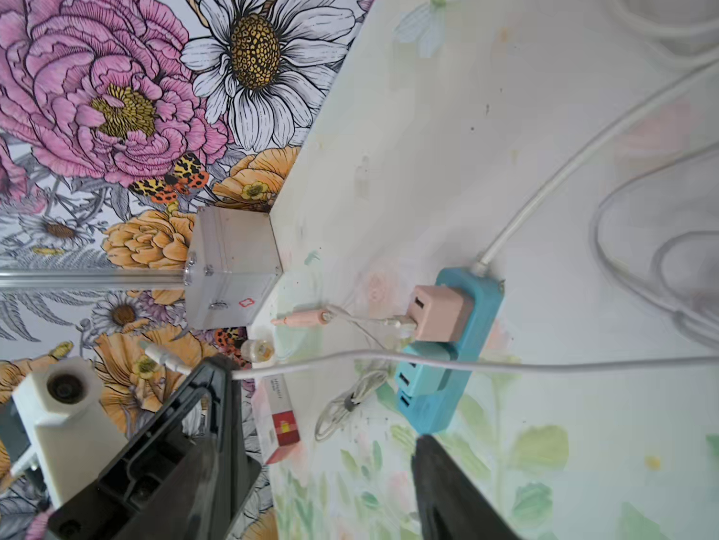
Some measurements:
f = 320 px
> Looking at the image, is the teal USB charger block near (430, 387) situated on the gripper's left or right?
Right.
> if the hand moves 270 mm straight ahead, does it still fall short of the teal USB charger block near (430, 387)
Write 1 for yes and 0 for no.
0
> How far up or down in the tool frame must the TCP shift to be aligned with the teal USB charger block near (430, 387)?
Down 131 mm.
